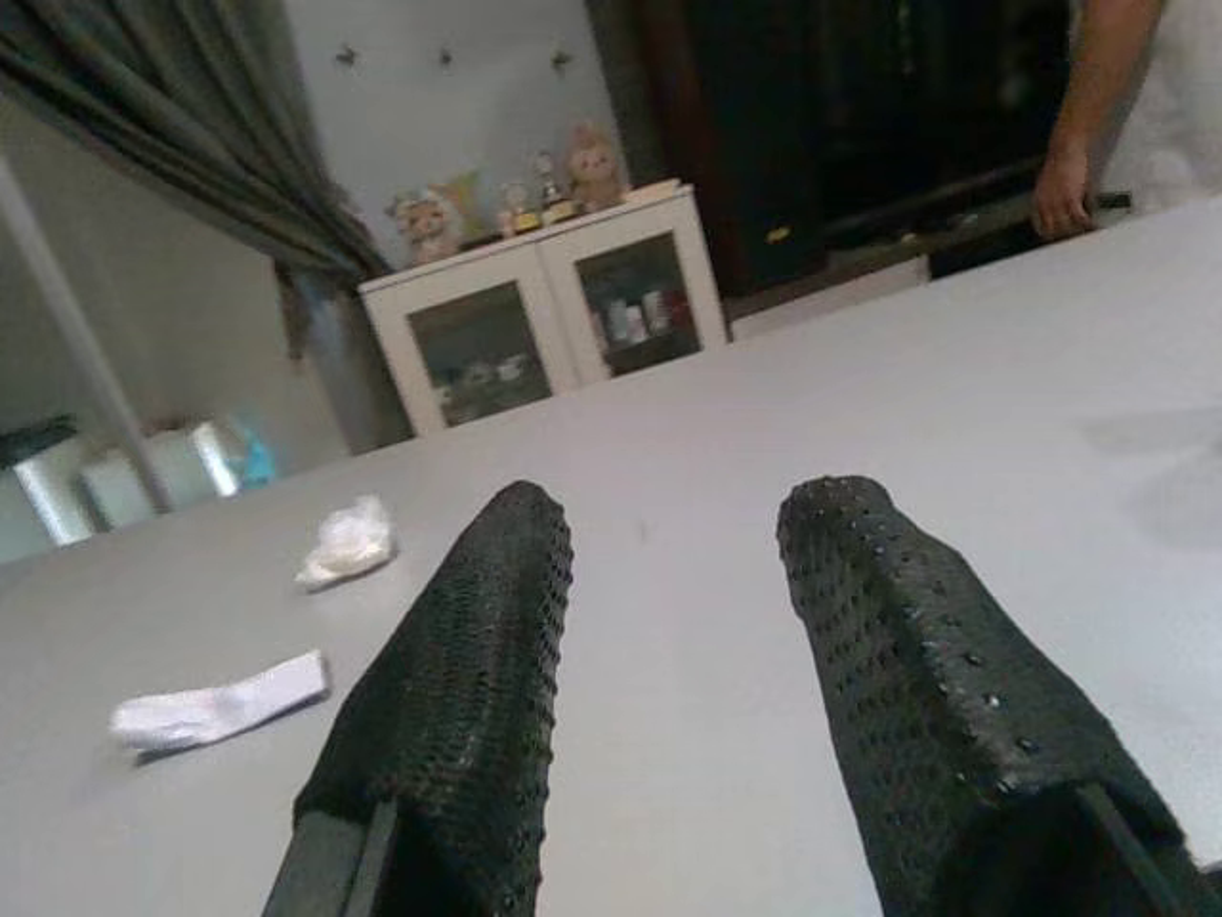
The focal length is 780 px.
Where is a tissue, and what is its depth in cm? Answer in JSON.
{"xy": [346, 543], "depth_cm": 49.6}
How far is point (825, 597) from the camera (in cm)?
9.0
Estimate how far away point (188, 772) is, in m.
0.336
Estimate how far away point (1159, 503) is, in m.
0.324
